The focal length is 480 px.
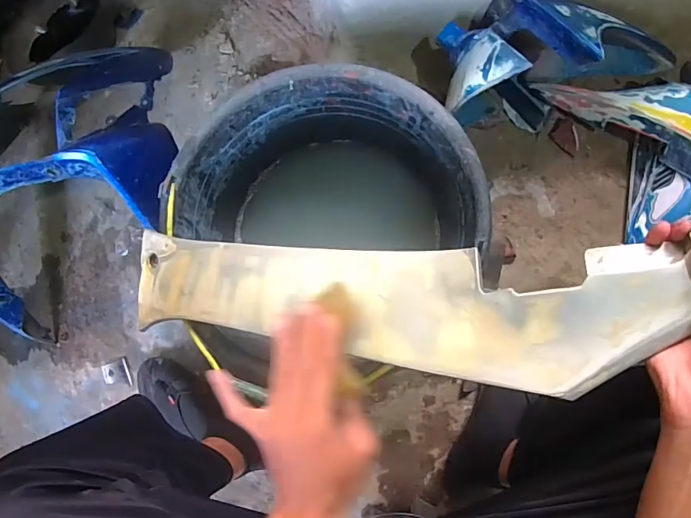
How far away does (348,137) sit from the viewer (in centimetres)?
62.3

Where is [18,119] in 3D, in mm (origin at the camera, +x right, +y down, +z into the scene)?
(-648, -308, 781)

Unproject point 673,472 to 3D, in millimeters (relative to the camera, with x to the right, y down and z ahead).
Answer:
(227, 135, 248)

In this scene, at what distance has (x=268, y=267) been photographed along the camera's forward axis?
1.334ft

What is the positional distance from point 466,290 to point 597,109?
0.48 meters

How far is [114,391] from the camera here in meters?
0.73

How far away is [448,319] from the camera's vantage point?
0.34 metres

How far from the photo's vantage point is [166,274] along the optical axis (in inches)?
18.03

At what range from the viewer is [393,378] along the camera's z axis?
0.69m

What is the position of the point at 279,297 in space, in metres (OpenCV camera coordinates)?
(-0.054, 0.031, 0.395)

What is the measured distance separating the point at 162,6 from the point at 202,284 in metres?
0.69

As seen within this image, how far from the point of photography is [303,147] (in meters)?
0.62

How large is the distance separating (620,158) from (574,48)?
0.25m

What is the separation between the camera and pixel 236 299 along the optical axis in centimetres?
41.5

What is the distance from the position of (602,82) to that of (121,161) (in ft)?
2.48

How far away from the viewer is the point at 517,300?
0.31m

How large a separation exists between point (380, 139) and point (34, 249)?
683 millimetres

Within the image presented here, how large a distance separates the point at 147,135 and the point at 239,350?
311mm
